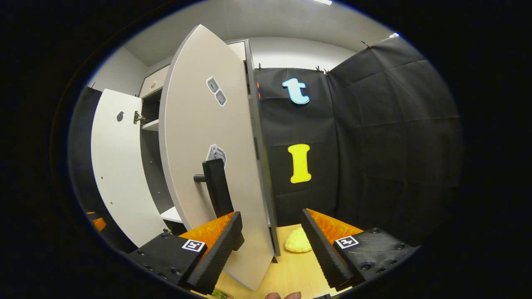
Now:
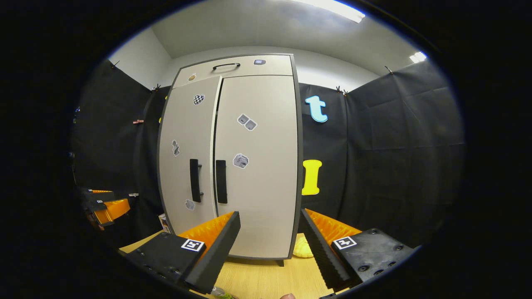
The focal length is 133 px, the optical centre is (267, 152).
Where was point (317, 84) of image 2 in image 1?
[295, 67]
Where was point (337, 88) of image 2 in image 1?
[317, 68]
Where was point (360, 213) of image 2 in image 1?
[359, 197]
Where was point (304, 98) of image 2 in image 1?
[280, 82]
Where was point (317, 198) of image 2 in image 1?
[309, 185]
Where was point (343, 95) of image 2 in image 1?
[324, 74]
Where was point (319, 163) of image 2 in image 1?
[307, 147]
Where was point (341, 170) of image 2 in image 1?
[333, 153]
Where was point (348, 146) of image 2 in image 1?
[337, 127]
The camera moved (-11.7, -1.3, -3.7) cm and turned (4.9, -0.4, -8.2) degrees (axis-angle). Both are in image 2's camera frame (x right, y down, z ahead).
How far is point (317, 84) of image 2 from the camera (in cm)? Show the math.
Match in image 1: (295, 67)
Lens distortion: too large to triangulate
Estimated depth ~ 114.6 cm
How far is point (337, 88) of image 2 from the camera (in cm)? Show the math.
Match in image 1: (317, 68)
Lens distortion: too large to triangulate
Estimated depth ~ 115.8 cm
